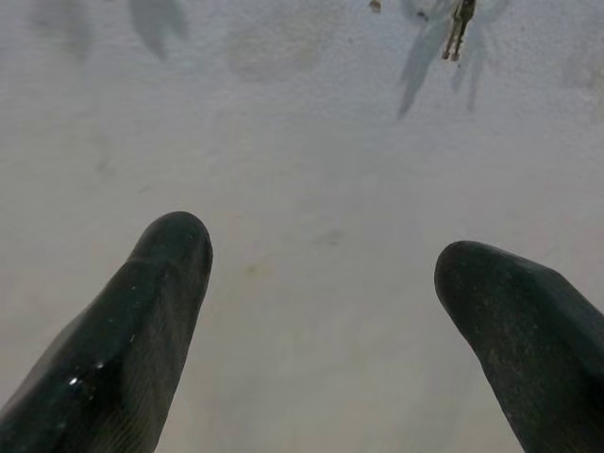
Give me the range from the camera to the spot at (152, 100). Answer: 9.2 inches
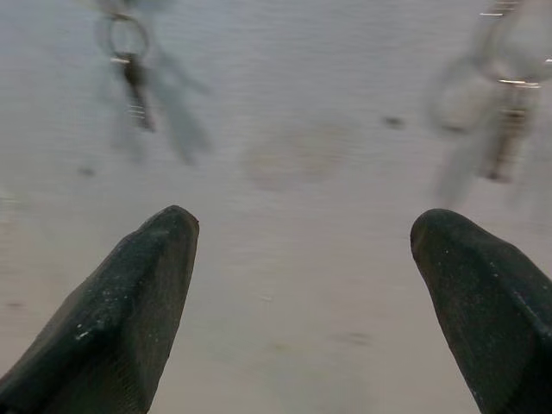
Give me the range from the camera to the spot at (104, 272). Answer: 2.6 inches
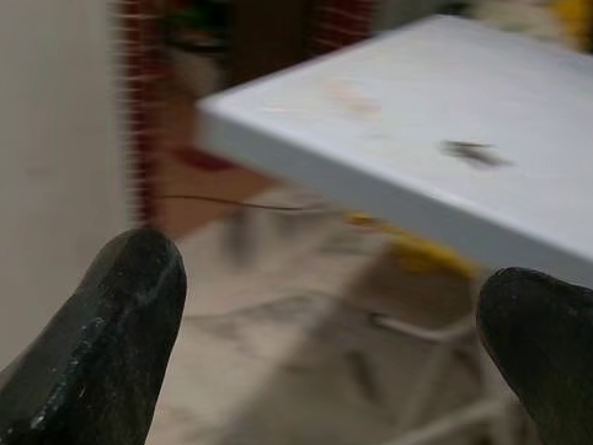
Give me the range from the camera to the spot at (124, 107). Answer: 35.1 inches
